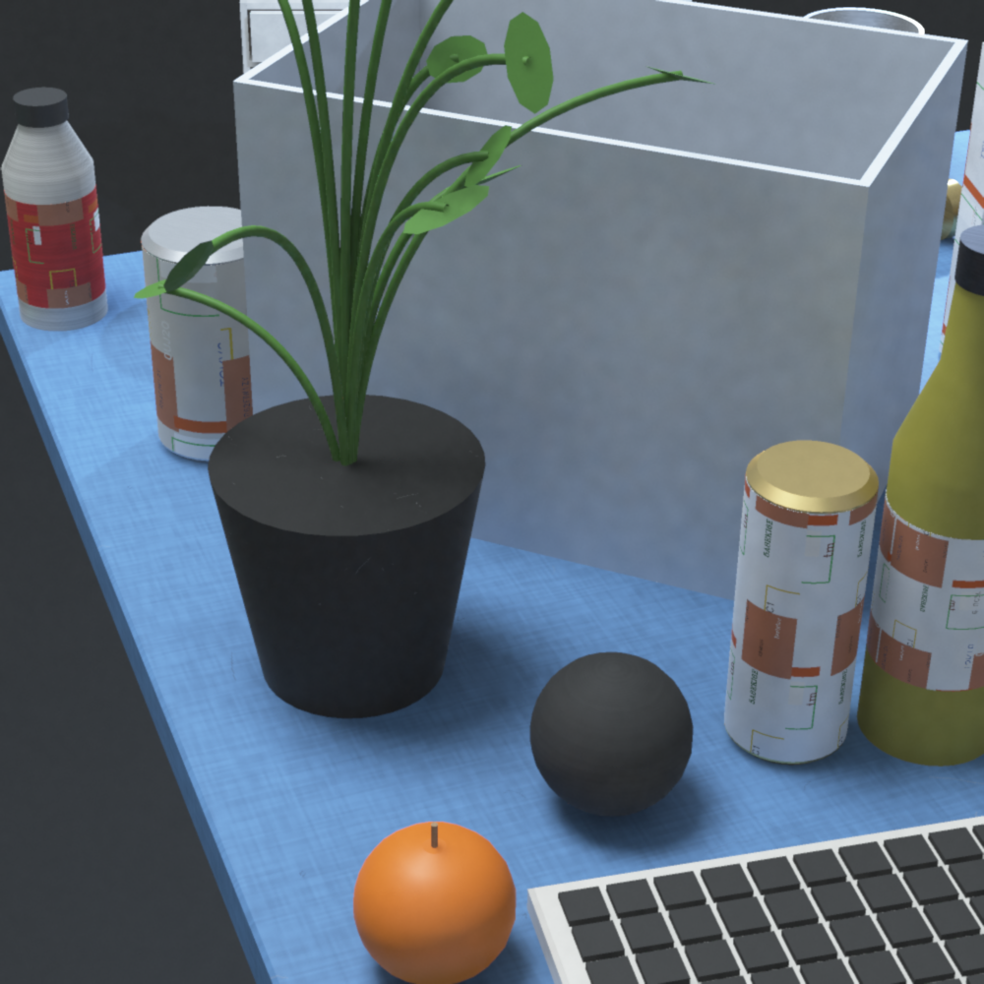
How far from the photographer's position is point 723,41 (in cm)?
103.9

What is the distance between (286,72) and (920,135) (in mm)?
301

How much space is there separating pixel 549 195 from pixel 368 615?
0.677 feet

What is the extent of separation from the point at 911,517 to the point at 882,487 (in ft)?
0.79

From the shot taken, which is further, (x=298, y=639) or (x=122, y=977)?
(x=122, y=977)

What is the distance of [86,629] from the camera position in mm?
2471

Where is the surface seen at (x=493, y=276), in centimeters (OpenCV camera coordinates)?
(0.1, -9.9, 93.0)

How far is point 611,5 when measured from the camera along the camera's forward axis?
3.455 ft

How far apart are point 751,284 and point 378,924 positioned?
1.079 ft

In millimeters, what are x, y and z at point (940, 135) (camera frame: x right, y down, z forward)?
(217, -173, 977)

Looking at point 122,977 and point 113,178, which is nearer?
point 122,977

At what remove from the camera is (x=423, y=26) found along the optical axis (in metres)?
1.10

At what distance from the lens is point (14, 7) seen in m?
4.48

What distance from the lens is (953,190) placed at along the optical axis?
1301mm

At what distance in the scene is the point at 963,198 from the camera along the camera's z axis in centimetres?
113.1

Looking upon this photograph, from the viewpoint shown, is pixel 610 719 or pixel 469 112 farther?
pixel 469 112

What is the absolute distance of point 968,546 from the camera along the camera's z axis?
0.80 m
